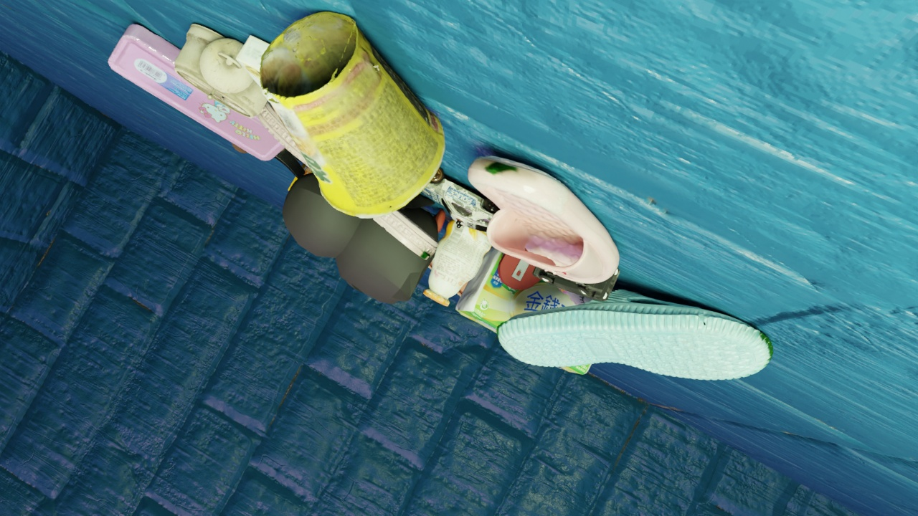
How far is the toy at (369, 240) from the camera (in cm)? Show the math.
Endpoints: (283, 205), (435, 240)
Physical span ≈ 18.8 cm
Span in pixels = √((435 − 283)² + (240 − 205)²) = 156 px
Focal length ≈ 660 px
Distance from the camera = focal length × physical span / span in pixels = 660 × 18.8 / 156 = 79.5 cm
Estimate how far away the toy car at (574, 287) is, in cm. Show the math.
Endpoints: (533, 273), (619, 275)
Physical span ≈ 8.8 cm
Span in pixels = √((619 − 533)² + (275 − 273)²) = 86 px
Distance from the camera = focal length × physical span / span in pixels = 660 × 8.8 / 86 = 67.5 cm
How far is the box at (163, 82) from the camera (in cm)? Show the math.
Endpoints: (115, 45), (283, 148)
Physical span ≈ 24.1 cm
Span in pixels = √((283 − 115)² + (148 − 45)²) = 197 px
Distance from the camera = focal length × physical span / span in pixels = 660 × 24.1 / 197 = 80.7 cm
